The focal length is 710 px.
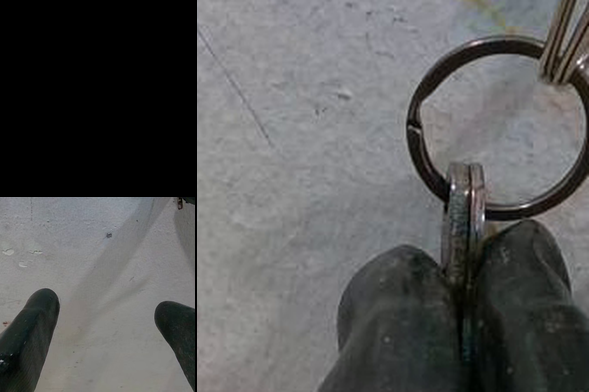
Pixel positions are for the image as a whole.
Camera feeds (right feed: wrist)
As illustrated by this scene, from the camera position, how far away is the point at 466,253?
112 millimetres

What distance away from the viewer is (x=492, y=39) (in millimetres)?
110

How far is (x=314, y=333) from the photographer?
0.445 ft

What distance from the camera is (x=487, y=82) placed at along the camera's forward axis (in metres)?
0.112

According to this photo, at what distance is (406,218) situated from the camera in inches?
4.79

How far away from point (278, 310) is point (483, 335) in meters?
0.064

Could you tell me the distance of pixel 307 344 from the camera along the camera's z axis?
0.449ft

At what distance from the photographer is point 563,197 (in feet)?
0.356

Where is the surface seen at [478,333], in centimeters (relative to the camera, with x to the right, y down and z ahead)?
(1.1, 1.8, 8.8)

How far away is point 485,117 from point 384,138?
0.74 inches

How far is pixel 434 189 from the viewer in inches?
4.53

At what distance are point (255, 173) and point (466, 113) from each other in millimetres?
45

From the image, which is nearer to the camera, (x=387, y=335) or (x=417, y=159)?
(x=387, y=335)

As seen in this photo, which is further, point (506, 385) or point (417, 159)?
point (417, 159)

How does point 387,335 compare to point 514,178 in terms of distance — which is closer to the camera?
point 387,335

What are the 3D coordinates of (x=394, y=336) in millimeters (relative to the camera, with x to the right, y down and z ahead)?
(0, 15, 73)

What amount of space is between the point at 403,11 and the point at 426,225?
36mm
